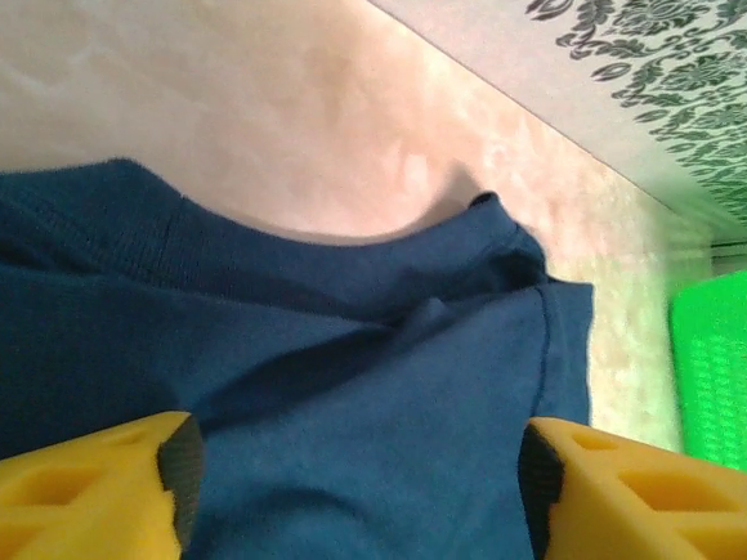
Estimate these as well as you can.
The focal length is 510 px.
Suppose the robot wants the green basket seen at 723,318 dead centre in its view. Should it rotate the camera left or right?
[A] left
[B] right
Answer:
[B] right
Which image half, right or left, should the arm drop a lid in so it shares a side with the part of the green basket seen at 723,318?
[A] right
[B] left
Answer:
[A] right
